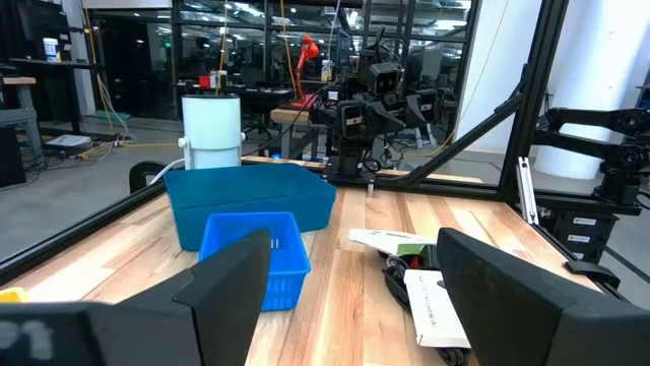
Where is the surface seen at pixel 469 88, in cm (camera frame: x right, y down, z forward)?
(173.0, -118.0, 397.6)

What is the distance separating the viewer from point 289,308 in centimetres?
35.8

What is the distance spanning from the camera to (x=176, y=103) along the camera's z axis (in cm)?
457.5

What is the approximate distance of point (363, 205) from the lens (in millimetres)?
674

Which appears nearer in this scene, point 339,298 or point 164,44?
point 339,298

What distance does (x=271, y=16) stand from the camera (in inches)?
156.30

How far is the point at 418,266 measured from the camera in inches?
16.04

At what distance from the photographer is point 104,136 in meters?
3.94

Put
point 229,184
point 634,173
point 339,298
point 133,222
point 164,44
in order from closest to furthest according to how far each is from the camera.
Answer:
1. point 339,298
2. point 133,222
3. point 229,184
4. point 634,173
5. point 164,44

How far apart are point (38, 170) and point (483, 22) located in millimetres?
4961

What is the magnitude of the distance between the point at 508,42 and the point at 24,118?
16.655 feet

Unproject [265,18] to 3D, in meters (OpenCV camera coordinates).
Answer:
(-0.749, -2.032, 3.977)

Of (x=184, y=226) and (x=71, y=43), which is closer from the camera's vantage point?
(x=184, y=226)

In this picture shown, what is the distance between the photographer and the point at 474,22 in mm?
3778

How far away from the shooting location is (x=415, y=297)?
320 mm

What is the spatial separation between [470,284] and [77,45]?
4.89 m

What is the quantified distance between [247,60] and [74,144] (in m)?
2.15

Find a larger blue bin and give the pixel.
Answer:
[254, 198]
